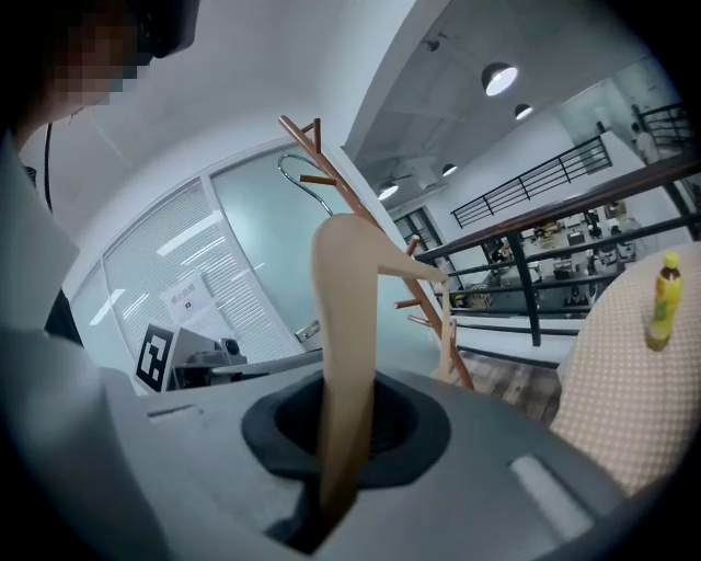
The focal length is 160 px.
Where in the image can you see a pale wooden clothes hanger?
[344,329]

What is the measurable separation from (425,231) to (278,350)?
689.1 centimetres

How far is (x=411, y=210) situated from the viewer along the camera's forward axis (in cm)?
614.4

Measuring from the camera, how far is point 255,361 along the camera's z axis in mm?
882

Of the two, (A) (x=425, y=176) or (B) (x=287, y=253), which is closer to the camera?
(B) (x=287, y=253)

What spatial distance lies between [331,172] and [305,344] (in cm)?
95.8

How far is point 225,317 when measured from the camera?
852 mm

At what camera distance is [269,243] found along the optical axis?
1.01 metres

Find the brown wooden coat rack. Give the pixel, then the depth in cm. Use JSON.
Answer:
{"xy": [363, 212], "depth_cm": 39.2}

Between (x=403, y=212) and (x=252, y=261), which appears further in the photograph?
(x=403, y=212)

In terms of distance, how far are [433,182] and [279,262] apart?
4662 mm

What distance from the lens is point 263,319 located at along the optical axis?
93.5 cm

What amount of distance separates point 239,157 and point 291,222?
73.9 cm

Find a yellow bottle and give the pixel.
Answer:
(661, 298)

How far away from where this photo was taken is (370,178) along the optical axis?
4527 mm

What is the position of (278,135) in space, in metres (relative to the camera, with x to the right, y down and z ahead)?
(-0.628, -1.257, 1.091)

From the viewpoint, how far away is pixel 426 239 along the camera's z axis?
6.35 m

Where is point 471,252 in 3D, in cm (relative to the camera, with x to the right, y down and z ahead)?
(540.2, -127.3, 647.1)

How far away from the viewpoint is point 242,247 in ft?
3.11

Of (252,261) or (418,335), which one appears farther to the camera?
(418,335)

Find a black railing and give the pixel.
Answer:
[525,278]
